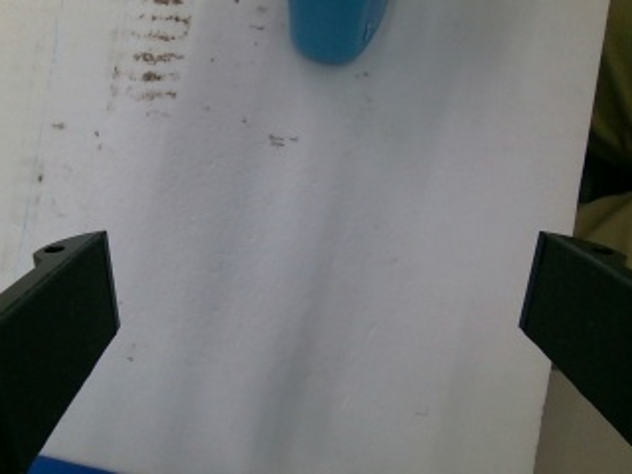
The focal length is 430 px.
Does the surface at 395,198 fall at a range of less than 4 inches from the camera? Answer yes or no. No.
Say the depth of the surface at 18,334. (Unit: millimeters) About 62 millimeters.
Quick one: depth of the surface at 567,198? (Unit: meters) About 0.237 meters.
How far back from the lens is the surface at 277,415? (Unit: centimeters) About 22.9 centimeters.
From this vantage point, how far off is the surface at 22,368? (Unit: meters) About 0.062 meters.
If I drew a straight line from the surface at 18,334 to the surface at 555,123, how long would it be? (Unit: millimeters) About 258 millimeters.
